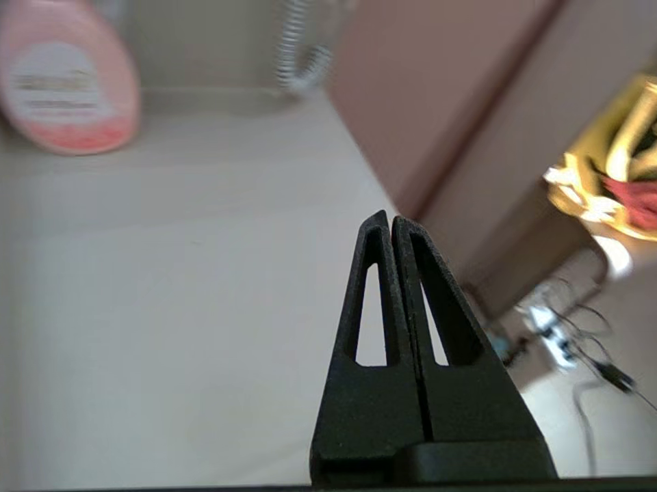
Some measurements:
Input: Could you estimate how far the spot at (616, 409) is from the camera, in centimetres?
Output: 134.3 centimetres.
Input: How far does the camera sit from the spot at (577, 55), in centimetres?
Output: 66.7 centimetres.
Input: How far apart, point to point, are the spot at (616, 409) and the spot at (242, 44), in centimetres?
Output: 153.1 centimetres.
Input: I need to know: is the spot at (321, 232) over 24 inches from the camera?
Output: No.
